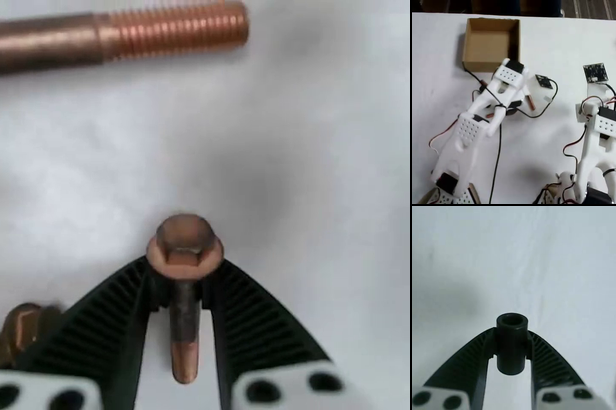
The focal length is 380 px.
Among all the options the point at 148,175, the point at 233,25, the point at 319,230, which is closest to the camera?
the point at 233,25

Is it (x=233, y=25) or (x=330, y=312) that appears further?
(x=330, y=312)

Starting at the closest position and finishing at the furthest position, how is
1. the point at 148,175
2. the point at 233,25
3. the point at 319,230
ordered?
the point at 233,25
the point at 148,175
the point at 319,230

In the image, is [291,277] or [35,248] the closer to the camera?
[35,248]

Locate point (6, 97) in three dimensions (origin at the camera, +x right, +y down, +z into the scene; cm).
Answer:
(-4.5, -2.5, 8.7)

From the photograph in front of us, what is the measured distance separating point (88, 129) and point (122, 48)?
0.022 m

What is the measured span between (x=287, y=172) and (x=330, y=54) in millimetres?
33

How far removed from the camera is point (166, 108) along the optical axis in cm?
9.5

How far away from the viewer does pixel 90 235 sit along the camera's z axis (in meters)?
0.110

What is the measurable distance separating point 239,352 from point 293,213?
4.8 centimetres

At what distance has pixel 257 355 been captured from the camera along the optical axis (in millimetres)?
87

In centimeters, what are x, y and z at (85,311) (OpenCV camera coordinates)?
(-3.1, 2.8, 9.9)

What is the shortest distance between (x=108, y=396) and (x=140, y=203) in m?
0.050

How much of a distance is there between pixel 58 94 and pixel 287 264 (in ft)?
0.283

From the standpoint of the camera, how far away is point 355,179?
0.379 feet

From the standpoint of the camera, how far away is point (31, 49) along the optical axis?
3.08 inches

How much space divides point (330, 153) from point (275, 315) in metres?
0.047

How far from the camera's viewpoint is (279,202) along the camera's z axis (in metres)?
0.116

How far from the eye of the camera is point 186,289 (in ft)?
0.369

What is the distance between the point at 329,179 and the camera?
114 millimetres

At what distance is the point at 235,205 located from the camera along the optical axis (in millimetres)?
114

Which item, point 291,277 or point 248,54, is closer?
point 248,54

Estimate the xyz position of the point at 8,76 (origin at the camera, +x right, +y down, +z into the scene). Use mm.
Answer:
(-43, -28, 85)
